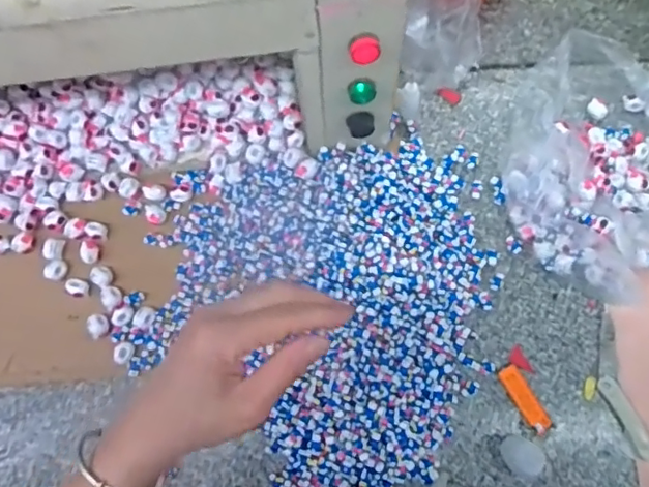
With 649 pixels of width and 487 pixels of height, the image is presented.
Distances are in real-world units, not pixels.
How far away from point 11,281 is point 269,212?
1.070ft

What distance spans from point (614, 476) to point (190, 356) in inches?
21.24

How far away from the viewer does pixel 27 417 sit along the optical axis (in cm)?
71.2

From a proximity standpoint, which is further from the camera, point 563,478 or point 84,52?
point 563,478

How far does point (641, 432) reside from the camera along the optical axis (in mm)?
649

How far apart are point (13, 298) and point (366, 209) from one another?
43.9 centimetres

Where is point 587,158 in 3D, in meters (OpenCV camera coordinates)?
(0.318, -0.103, 0.709)

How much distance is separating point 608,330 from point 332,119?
0.40 m

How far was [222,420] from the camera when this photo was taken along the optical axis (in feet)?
1.09

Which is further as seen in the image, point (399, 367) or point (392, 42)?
point (399, 367)

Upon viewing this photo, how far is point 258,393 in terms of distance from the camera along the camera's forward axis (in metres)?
0.34

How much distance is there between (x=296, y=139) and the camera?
72.5cm

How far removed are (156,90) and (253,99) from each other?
120mm

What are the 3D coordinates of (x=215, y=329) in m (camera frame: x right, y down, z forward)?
(-0.058, 0.046, 0.327)

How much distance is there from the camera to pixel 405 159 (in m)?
0.75

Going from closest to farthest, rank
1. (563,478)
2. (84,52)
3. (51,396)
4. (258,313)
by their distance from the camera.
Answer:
(258,313) < (84,52) < (563,478) < (51,396)

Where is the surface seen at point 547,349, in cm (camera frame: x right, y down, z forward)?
(26.0, 12.4, 69.0)

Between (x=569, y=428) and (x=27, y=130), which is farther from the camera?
(x=27, y=130)

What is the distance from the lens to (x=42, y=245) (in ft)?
2.45

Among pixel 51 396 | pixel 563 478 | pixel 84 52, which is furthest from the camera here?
pixel 51 396

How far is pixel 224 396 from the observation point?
0.33m

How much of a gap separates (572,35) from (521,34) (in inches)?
3.19

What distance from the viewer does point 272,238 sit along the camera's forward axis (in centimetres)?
71.3
